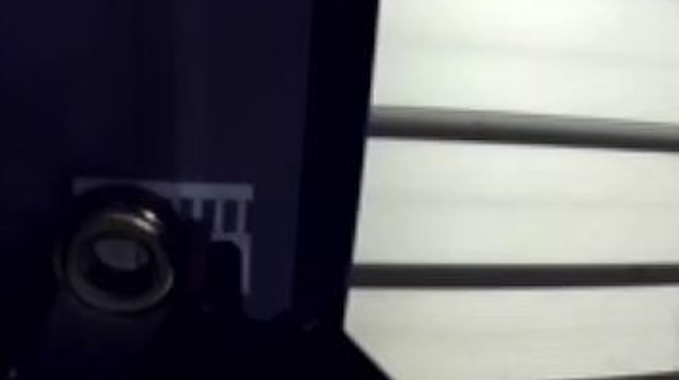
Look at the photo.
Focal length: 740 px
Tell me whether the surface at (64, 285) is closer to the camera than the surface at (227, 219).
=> yep
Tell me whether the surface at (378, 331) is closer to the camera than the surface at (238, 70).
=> nope
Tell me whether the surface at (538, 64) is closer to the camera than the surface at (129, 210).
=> nope
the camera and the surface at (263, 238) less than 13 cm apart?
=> nope
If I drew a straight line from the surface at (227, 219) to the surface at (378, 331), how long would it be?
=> 6.6 cm
